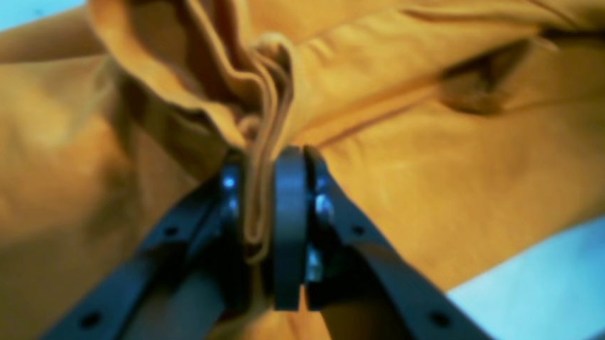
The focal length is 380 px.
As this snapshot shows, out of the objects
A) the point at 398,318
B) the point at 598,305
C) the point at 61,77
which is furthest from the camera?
the point at 598,305

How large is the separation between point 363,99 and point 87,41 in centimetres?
10.3

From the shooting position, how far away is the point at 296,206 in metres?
0.09

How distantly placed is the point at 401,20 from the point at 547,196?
93mm

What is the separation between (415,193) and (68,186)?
0.13 m

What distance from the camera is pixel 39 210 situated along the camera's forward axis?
0.12m

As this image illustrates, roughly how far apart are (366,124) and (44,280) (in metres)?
0.13

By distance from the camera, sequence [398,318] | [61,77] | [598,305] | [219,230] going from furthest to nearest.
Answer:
[598,305]
[61,77]
[219,230]
[398,318]

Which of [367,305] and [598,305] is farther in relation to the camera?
[598,305]

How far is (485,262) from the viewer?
6.25 inches

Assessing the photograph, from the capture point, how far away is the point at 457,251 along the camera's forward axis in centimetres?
15.5

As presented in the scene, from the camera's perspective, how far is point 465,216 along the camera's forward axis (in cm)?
15.6

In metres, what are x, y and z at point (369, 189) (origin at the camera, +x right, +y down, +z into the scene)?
(0.025, 0.008, 0.147)

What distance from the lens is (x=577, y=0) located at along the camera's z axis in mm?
148

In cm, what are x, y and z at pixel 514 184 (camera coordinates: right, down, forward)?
(8.4, 0.6, 16.1)

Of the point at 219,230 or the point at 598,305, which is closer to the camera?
the point at 219,230

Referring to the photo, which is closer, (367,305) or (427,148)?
(367,305)

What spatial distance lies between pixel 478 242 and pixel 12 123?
177mm

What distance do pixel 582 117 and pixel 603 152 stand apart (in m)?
0.02

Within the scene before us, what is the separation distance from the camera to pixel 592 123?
16.6 cm

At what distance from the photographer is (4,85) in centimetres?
12.7

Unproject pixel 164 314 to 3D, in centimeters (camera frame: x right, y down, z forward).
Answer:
(-2.6, 2.8, 7.0)

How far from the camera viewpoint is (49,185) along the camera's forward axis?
0.402 feet
